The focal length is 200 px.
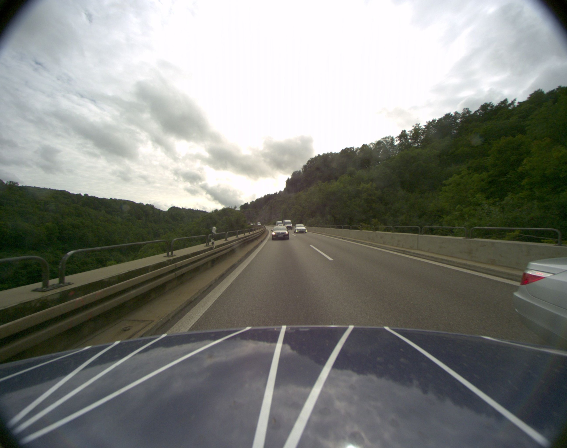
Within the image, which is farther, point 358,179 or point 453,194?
point 358,179

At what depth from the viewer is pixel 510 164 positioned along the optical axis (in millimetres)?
21075

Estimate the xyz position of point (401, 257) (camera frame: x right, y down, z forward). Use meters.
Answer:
(5.32, 1.39, 9.02)

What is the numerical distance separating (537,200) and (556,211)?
2673 millimetres

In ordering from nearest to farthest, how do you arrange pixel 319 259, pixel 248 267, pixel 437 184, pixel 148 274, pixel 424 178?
pixel 148 274 → pixel 248 267 → pixel 319 259 → pixel 424 178 → pixel 437 184

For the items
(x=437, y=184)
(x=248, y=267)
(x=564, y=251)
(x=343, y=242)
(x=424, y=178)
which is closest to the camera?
(x=564, y=251)

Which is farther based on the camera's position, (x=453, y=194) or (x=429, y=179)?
(x=429, y=179)

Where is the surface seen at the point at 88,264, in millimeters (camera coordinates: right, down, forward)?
(-2657, 521, 2696)

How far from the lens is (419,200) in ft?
162

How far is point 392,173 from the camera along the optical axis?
220 feet

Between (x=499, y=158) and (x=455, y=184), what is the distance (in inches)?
245

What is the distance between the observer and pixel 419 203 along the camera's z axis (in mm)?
49204

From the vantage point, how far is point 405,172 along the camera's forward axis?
6693 cm

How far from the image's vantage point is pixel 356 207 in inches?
2149

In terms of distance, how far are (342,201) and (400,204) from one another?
1577 centimetres

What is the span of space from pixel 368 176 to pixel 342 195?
45.5 feet

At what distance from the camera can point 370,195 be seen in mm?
61772

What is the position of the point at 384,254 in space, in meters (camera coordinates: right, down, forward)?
(4.86, 1.40, 9.71)

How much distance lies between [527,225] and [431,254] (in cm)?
922

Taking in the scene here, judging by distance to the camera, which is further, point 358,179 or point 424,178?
point 358,179

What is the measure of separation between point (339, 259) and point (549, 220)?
43.7 feet

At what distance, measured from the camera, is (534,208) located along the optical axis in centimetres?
1431

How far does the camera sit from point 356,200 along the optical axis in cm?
6103
